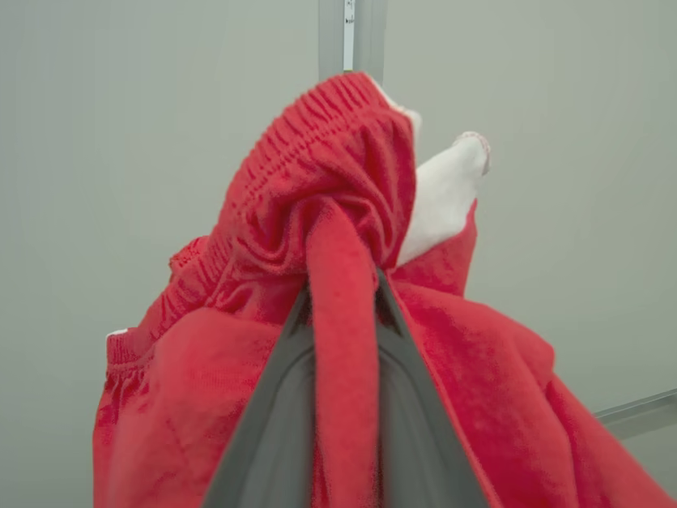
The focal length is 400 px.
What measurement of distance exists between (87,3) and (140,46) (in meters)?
0.06

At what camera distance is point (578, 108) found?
0.57m

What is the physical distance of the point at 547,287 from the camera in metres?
0.68

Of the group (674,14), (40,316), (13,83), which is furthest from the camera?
(674,14)

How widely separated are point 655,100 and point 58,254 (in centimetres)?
87.0

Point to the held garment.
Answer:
(315, 180)

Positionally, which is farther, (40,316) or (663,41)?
(663,41)

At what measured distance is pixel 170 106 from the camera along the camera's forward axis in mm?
427

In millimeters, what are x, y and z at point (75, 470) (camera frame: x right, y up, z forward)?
(-377, -311, 546)

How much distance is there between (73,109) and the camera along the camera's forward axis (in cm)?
40.2

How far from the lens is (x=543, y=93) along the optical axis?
0.55 metres

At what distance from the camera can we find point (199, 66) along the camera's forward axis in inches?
16.59

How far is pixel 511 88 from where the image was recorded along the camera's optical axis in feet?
1.75

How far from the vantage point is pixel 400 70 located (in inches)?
19.02

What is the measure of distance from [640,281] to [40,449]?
103.0 centimetres

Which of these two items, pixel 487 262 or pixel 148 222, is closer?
pixel 148 222

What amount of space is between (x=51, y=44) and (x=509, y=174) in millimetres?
579

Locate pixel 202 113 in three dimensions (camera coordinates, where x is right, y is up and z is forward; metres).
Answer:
(-0.152, 0.158, 0.439)
